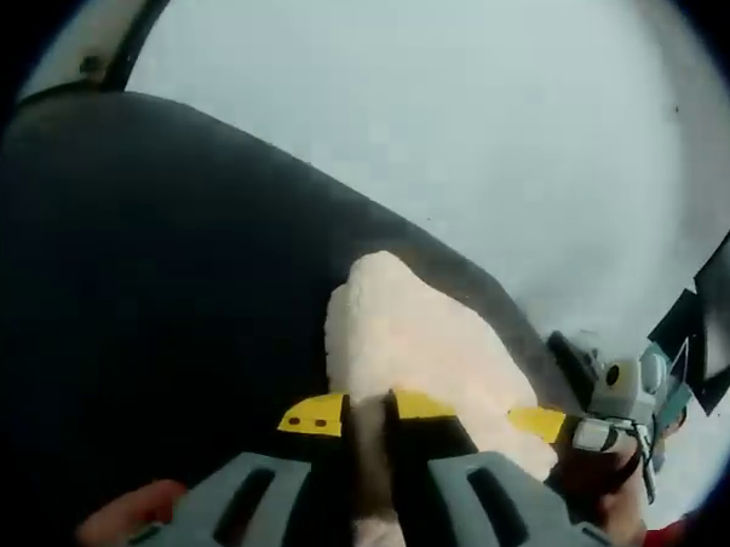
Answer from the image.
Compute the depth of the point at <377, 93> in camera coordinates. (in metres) 0.426 m
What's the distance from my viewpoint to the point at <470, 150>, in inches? 20.2 in
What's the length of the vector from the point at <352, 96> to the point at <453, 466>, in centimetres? 55.5 cm
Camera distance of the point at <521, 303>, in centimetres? 86.8 cm
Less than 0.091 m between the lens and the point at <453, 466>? yes
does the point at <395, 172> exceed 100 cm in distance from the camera no
